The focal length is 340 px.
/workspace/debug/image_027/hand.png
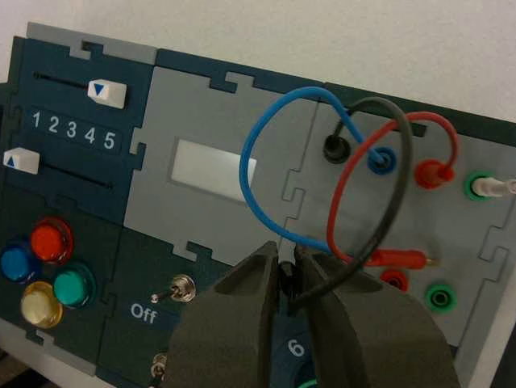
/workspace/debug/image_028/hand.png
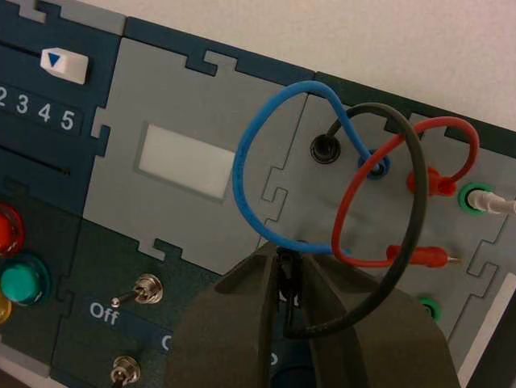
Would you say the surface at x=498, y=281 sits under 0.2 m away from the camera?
yes

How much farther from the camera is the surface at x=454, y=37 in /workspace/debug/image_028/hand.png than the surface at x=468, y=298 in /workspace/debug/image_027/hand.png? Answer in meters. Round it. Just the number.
0.05

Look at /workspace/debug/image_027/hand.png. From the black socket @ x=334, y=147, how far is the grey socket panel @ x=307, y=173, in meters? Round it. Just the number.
0.02

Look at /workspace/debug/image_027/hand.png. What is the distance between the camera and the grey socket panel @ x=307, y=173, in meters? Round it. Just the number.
0.18

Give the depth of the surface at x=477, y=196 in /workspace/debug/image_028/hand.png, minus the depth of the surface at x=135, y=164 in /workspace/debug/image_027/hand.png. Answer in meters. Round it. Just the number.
-0.07

